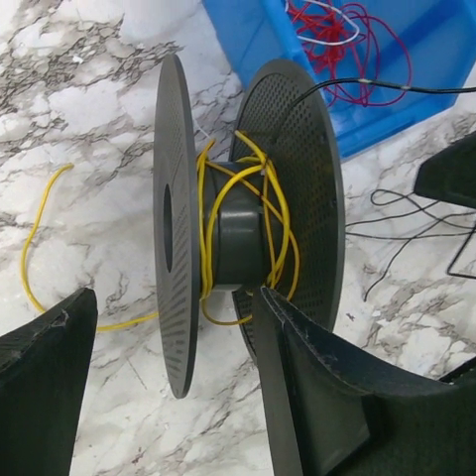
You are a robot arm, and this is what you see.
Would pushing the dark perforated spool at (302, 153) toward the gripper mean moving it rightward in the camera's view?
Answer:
No
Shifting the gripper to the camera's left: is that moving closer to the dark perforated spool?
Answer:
No
